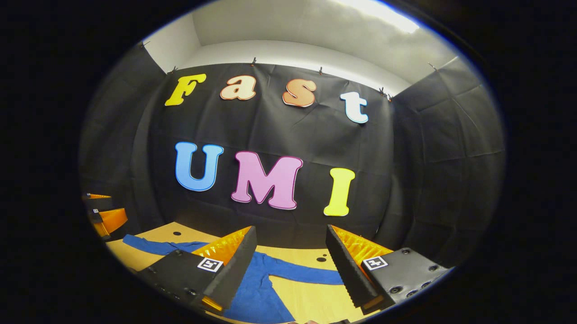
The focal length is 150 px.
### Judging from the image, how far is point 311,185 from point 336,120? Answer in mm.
453 mm

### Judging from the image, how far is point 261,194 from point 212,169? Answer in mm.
308 mm

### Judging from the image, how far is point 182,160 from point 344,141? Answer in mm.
955 mm

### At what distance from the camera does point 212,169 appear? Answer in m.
0.71 m

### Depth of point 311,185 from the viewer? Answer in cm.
74 cm

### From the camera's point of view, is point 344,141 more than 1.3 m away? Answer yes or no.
No

